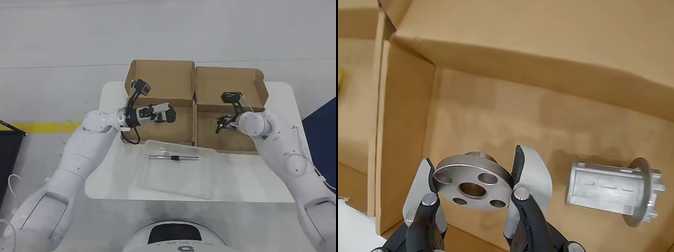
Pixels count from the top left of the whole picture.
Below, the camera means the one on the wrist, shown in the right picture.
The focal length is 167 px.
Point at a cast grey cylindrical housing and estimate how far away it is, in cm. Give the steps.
Location: (614, 192)
Endpoints: (570, 173), (656, 198)
Apparent span = sqrt((656 - 570)^2 + (198 - 173)^2) = 90 px
Physical span ≈ 6.5 cm
Distance = focal length * physical span / apparent span = 167 * 6.5 / 90 = 12.1 cm
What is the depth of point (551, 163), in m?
0.184
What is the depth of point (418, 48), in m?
0.157
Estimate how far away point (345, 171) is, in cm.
25.8
